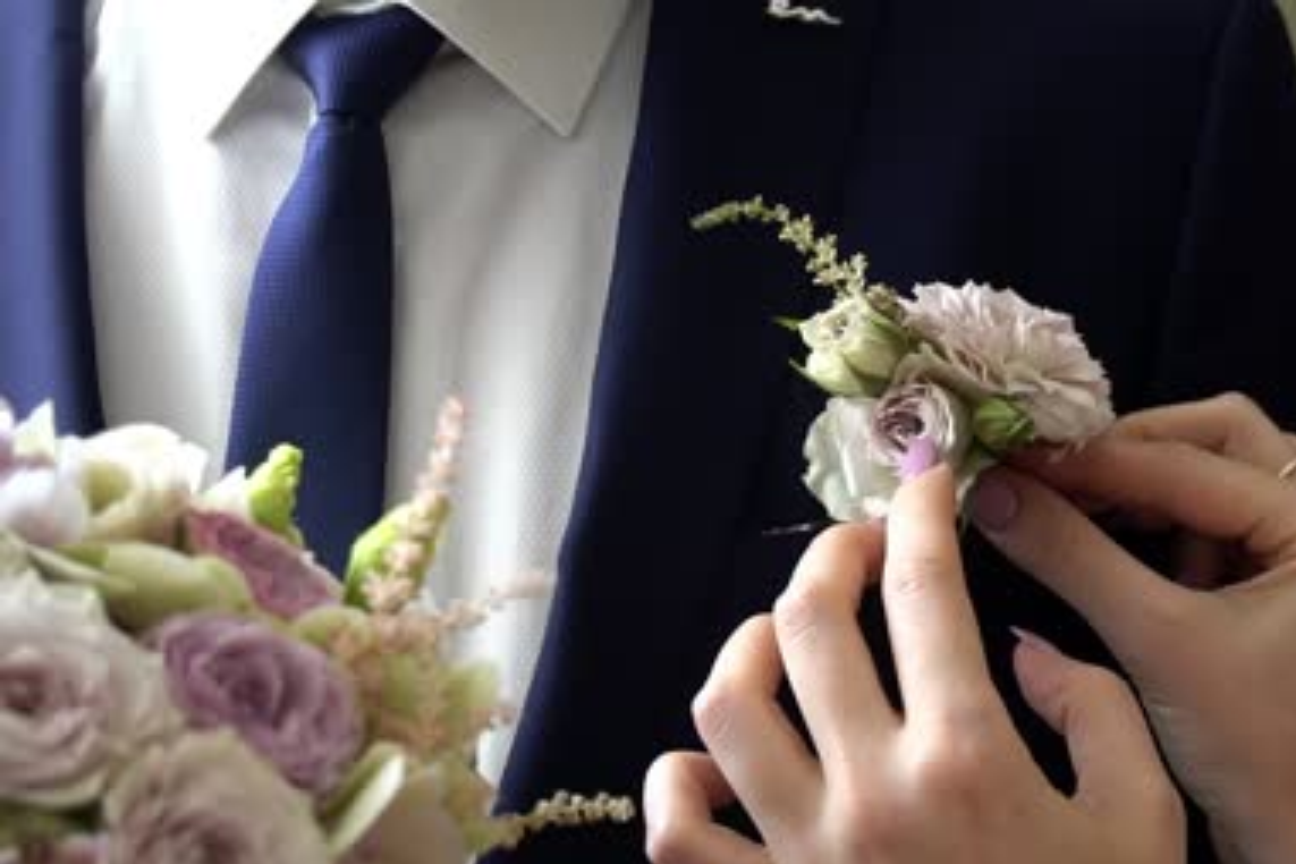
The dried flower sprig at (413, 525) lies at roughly 58cm from the camera.
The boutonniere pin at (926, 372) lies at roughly 74cm from the camera.
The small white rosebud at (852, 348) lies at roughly 74cm from the camera.
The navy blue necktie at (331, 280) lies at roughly 80cm from the camera.
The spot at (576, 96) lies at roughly 83cm from the camera.
